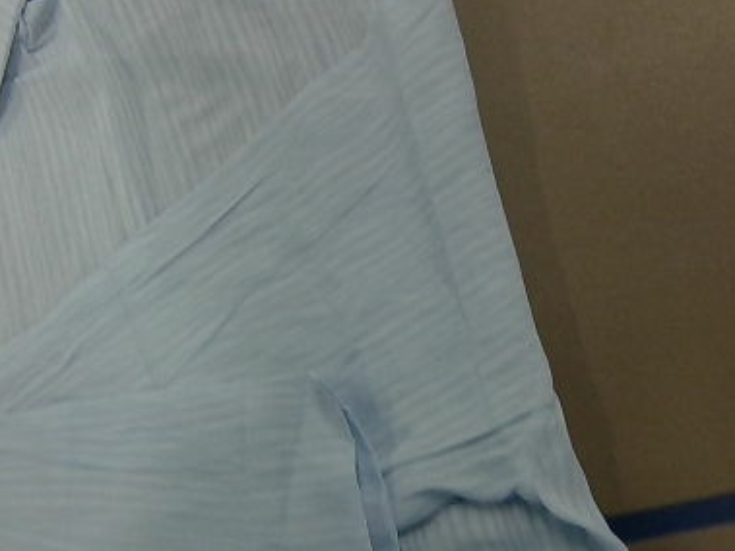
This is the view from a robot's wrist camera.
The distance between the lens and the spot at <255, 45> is 37.9 centimeters.
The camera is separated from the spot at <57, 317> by 38.9 centimeters.
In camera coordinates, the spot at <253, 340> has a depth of 36.1 centimeters.
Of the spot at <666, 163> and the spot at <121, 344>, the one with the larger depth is the spot at <121, 344>.
